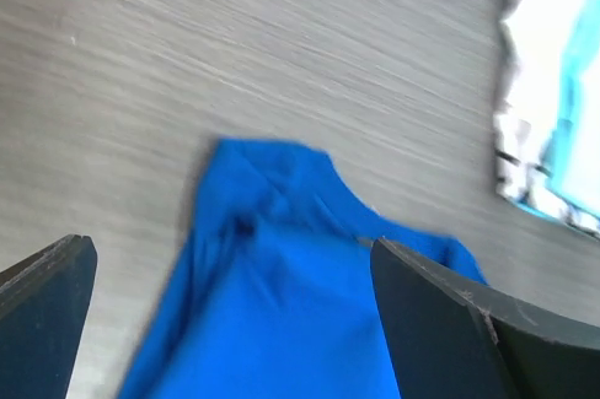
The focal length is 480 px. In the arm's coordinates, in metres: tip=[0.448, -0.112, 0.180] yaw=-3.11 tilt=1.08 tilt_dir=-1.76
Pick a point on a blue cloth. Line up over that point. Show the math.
Blue cloth: pixel (260, 381)
Going straight down, the gripper lands at: (132, 259)
Error right in the picture ≈ 0.079 m
Error up in the picture ≈ -0.077 m
Picture right, in the arm's axes = (cos(yaw), sin(yaw)) = (cos(-3.11), sin(-3.11)) = (-1.000, -0.032)
Picture up, in the arm's axes = (-sin(yaw), cos(yaw)) = (0.032, -1.000)
Move = error right × picture right + error up × picture up = 0.079 × (-1.000, -0.032) + (-0.077) × (0.032, -1.000) = (-0.081, 0.074) m
Goal = tip + move = (0.448, -0.112) + (-0.081, 0.074) = (0.367, -0.038) m
Length of the move = √((-0.081)² + 0.074²) = 0.110 m
Lined up to begin with (within 0.02 m)? 0.110 ≥ 0.02, so no
